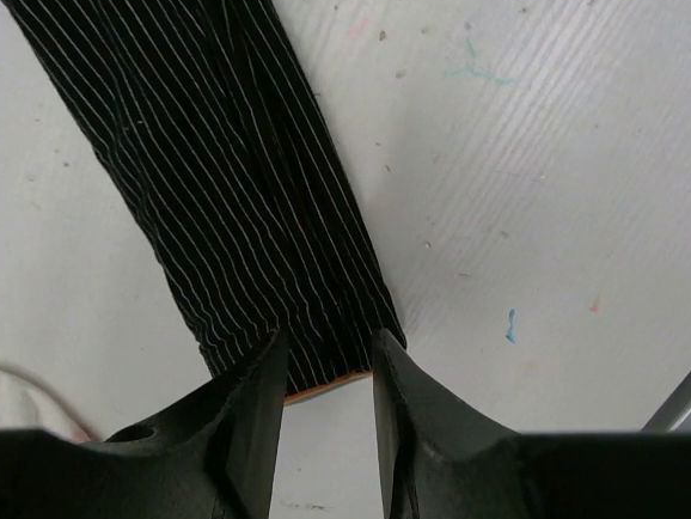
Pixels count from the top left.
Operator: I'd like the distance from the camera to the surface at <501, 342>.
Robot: ~0.210 metres.
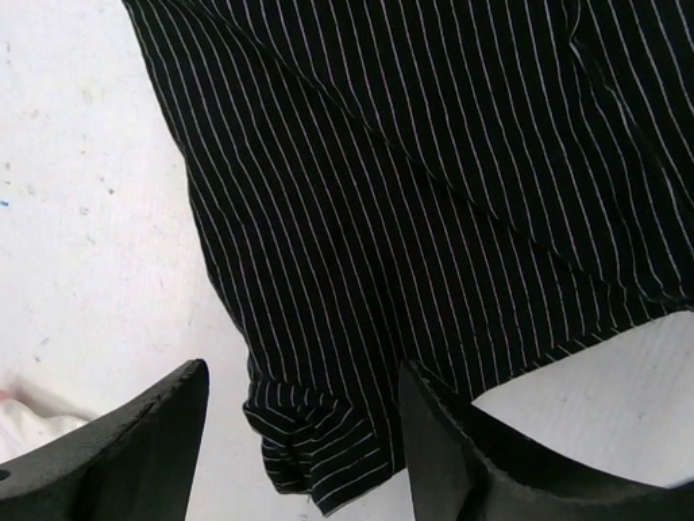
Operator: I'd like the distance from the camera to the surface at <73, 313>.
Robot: ~0.242 metres.
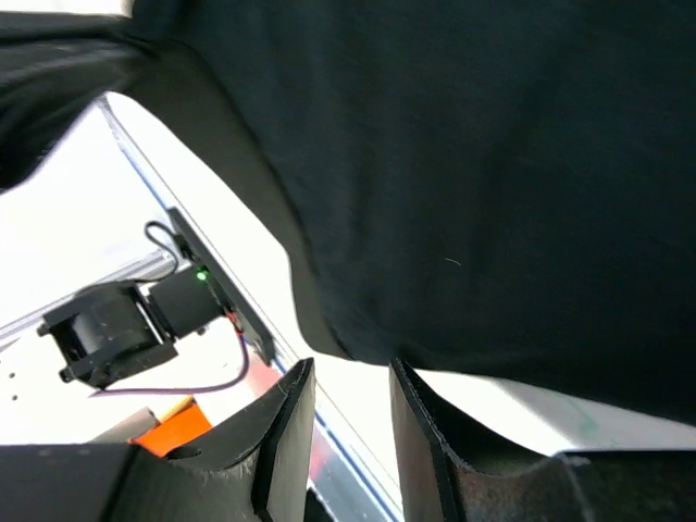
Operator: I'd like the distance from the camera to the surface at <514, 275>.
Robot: ~0.101 metres.
